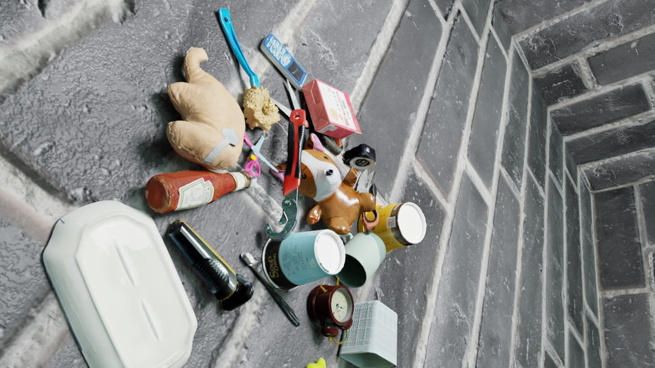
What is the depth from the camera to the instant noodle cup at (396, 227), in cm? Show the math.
Opposite edges: (372, 230), (426, 230)
Physical span parallel to the image plane ≈ 12.3 cm
Span in the image = 426 - 372 = 54 px
Focal length ≈ 470 px
Depth = focal length · physical span / span in the image = 470 · 12.3 / 54 = 107.1 cm
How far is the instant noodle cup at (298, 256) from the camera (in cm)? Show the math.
Opposite edges: (262, 268), (344, 247)
Physical span parallel to the image plane ≈ 15.2 cm
Span in the image = √((344 - 262)² + (268 - 247)²) = 85 px
Depth = focal length · physical span / span in the image = 470 · 15.2 / 85 = 84.0 cm
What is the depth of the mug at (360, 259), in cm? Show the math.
Opposite edges: (379, 237), (339, 280)
Physical span parallel to the image plane ≈ 12.4 cm
Span in the image = √((379 - 339)² + (280 - 237)²) = 59 px
Depth = focal length · physical span / span in the image = 470 · 12.4 / 59 = 98.8 cm
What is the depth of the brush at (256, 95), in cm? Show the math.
Opposite edges: (227, 9), (258, 128)
Physical span parallel to the image plane ≈ 23.6 cm
Span in the image = √((258 - 227)² + (128 - 9)²) = 123 px
Depth = focal length · physical span / span in the image = 470 · 23.6 / 123 = 90.2 cm
